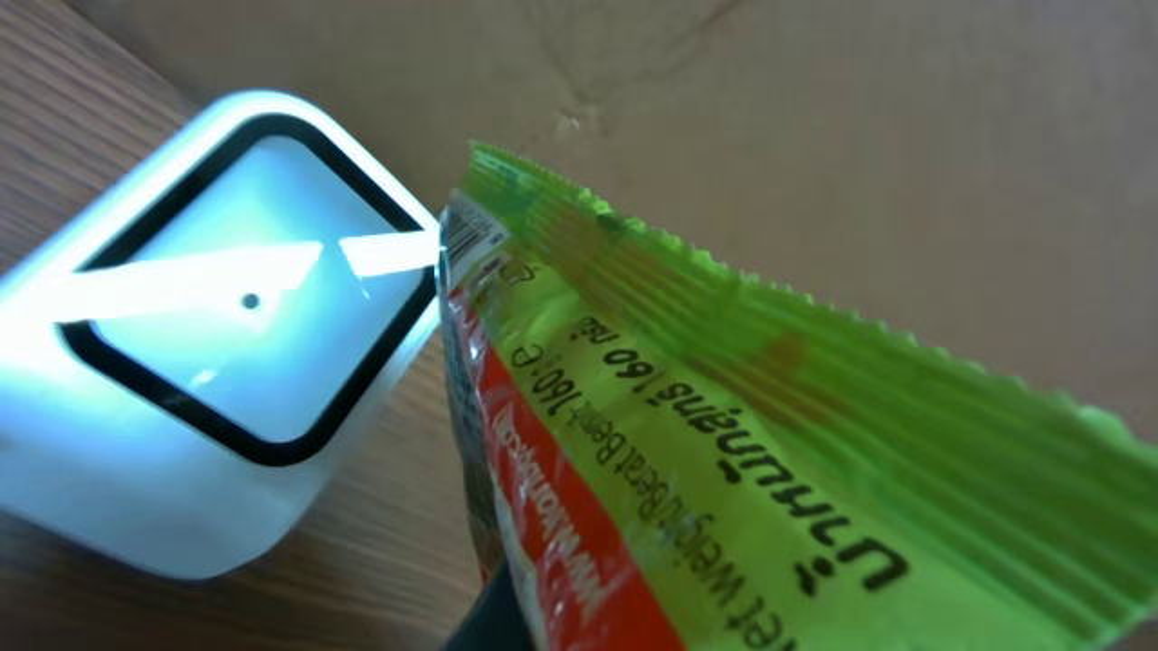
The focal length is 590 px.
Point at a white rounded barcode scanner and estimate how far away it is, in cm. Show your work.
Pixel: (219, 315)
Endpoints: (74, 220), (329, 474)
Apparent size = sqrt((329 - 74)^2 + (474 - 220)^2) = 360 px
Real size: about 8.9 cm
Distance from the camera = focal length * real size / apparent size = 590 * 8.9 / 360 = 14.6 cm
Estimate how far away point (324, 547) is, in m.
0.22
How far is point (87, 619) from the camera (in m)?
0.17
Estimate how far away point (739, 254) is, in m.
0.27
